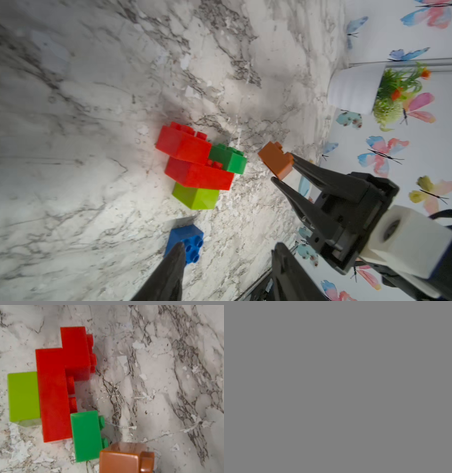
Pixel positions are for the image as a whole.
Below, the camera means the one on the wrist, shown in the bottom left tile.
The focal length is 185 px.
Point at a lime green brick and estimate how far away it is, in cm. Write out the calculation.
Location: (23, 396)
Edge pixels: (8, 398), (38, 396)
Size in the image = √((38 − 8)² + (398 − 396)²) = 30 px
Real size ≈ 1.9 cm
Depth = focal length × real size / size in the image = 185 × 1.9 / 30 = 11.7 cm
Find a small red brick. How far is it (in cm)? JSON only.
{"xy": [76, 352], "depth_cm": 13.8}
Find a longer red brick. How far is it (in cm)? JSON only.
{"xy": [55, 401], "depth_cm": 12.8}
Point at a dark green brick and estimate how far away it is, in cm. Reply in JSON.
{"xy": [86, 435], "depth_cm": 12.9}
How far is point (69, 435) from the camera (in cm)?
12.6
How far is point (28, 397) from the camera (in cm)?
12.6
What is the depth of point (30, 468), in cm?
14.6
